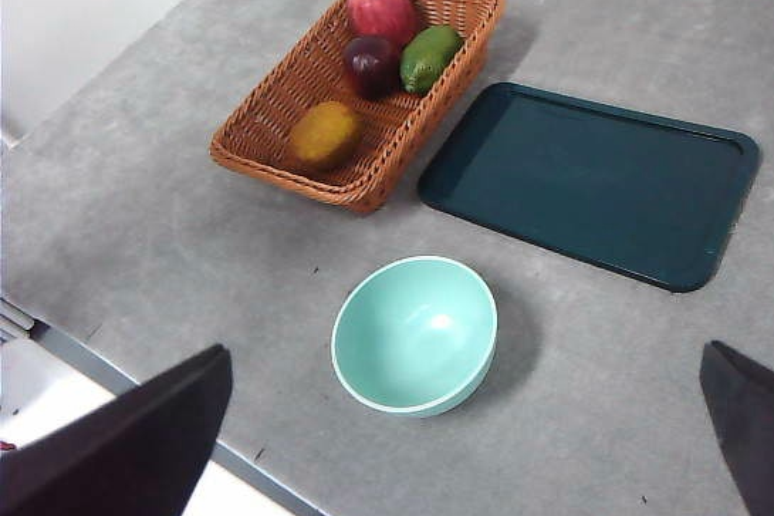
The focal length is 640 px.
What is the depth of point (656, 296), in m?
0.482
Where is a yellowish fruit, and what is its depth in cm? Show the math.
Position in the image: (323, 134)
Opposite edges: (300, 162), (353, 109)
Span in the image = sqrt((353 - 300)**2 + (162 - 109)**2) = 75 px
Actual span ~ 7.0 cm
Distance from the camera = focal length * actual span / span in the image = 640 * 7.0 / 75 = 59.7 cm
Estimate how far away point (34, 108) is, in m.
1.333
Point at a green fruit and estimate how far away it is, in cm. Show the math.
Position in the image: (429, 54)
Opposite edges: (402, 87), (450, 26)
Span in the image = sqrt((450 - 402)**2 + (87 - 26)**2) = 78 px
Actual span ~ 7.8 cm
Distance from the camera = focal length * actual span / span in the image = 640 * 7.8 / 78 = 64.0 cm
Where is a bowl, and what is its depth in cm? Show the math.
Position in the image: (415, 334)
Opposite edges: (333, 325), (494, 345)
Span in the image = sqrt((494 - 333)**2 + (345 - 325)**2) = 162 px
Actual span ~ 11.6 cm
Distance from the camera = focal length * actual span / span in the image = 640 * 11.6 / 162 = 45.8 cm
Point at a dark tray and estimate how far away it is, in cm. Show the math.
Position in the image: (591, 182)
Opposite edges: (454, 127), (736, 222)
Span in the image = sqrt((736 - 454)**2 + (222 - 127)**2) = 298 px
Actual span ~ 27.1 cm
Distance from the camera = focal length * actual span / span in the image = 640 * 27.1 / 298 = 58.2 cm
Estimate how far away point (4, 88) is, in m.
1.275
